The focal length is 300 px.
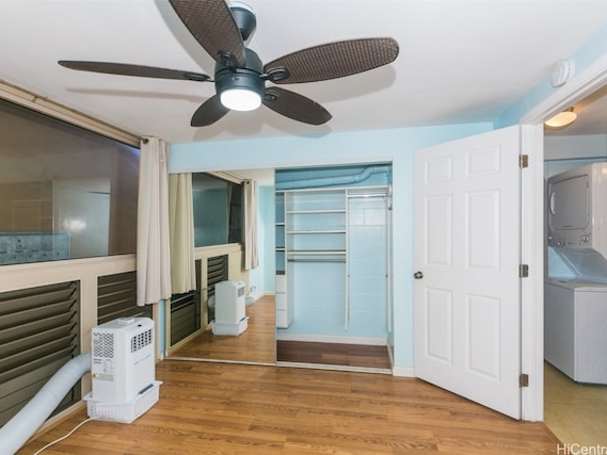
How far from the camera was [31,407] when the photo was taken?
1.80m

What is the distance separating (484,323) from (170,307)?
2993mm

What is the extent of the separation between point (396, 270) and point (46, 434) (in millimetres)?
2870

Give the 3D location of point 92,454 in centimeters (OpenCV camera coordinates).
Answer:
(-128, 137, 180)

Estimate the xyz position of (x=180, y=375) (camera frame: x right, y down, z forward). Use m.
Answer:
(-1.14, 1.38, 2.78)

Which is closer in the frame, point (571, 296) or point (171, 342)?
point (571, 296)

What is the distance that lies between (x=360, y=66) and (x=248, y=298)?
3317 millimetres

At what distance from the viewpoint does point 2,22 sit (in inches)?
53.1

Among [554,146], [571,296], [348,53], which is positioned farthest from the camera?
[554,146]

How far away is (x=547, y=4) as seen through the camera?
1285mm

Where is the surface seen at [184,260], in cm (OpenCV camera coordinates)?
(-133, 37, 332)

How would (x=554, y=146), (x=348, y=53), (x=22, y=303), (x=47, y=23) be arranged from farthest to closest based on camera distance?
(x=554, y=146)
(x=22, y=303)
(x=47, y=23)
(x=348, y=53)

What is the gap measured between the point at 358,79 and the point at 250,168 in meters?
1.51

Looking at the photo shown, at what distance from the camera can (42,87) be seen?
1943 millimetres

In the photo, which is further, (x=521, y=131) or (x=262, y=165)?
(x=262, y=165)

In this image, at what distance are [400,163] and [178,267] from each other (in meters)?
2.56

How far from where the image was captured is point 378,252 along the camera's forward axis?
361cm

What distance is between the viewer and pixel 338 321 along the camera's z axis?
12.1 ft

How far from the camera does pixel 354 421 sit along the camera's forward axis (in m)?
2.09

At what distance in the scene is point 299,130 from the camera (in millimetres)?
2771

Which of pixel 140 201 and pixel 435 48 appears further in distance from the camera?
pixel 140 201

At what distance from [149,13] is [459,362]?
9.78 ft

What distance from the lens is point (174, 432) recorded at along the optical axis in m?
1.99
